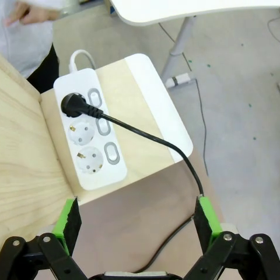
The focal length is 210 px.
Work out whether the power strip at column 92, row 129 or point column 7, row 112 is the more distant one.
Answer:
The power strip at column 92, row 129, by depth.
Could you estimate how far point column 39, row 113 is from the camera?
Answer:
Its depth is about 30.4 cm.
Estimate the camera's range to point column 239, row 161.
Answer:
Somewhere near 134.7 cm.
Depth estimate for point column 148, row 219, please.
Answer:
Roughly 36.5 cm.
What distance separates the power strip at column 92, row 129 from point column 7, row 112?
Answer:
Just about 12.5 cm.
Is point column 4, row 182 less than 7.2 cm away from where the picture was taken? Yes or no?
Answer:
No
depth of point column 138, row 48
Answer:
Maybe 142.3 cm.
